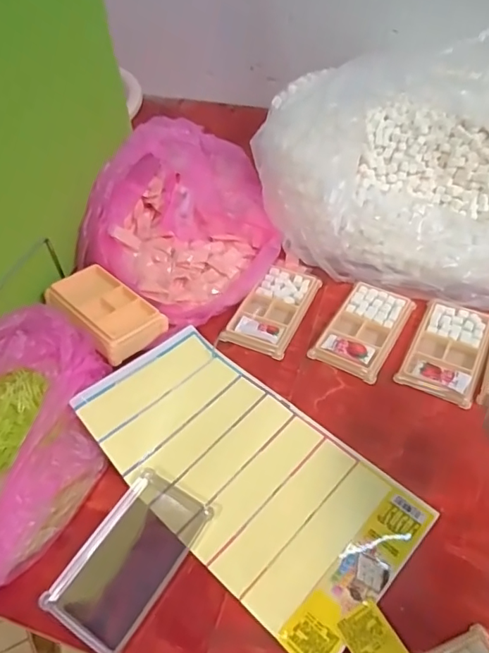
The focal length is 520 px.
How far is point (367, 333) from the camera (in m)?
0.610
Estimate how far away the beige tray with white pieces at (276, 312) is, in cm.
64.8
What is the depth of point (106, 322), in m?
0.606
